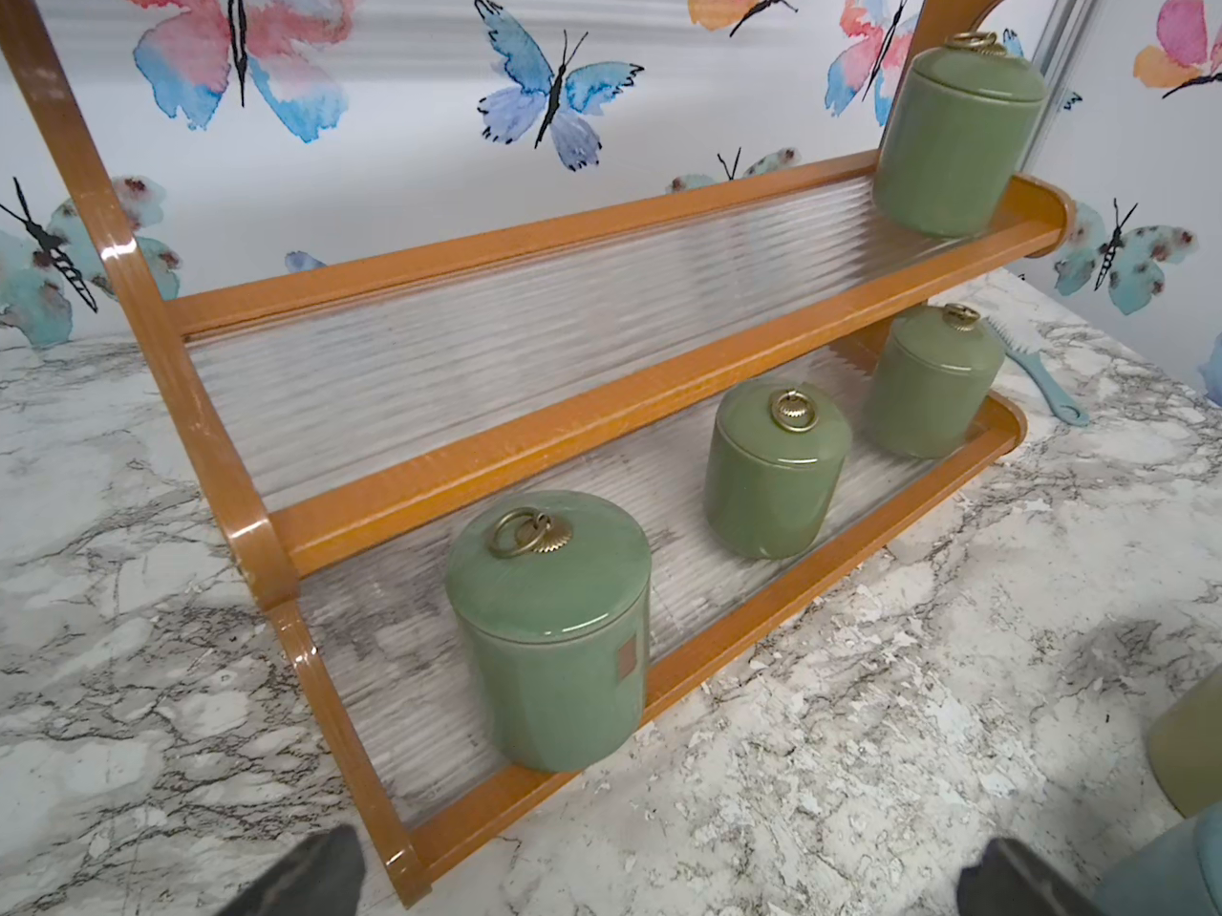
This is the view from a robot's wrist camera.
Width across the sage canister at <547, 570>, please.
That'd be about 2.7 inches.
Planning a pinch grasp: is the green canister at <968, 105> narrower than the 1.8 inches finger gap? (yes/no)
No
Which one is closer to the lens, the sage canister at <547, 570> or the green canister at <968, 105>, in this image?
The nearer one is the sage canister.
